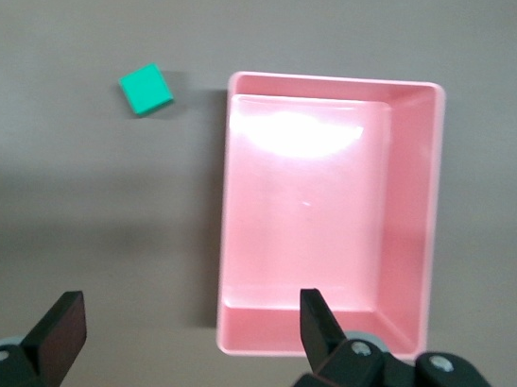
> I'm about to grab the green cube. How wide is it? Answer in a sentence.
The real width of the green cube is roughly 50 millimetres.
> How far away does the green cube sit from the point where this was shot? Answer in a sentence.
The green cube lies at roughly 443 millimetres from the camera.
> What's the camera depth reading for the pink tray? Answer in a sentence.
The distance from the camera to the pink tray is 507 millimetres.
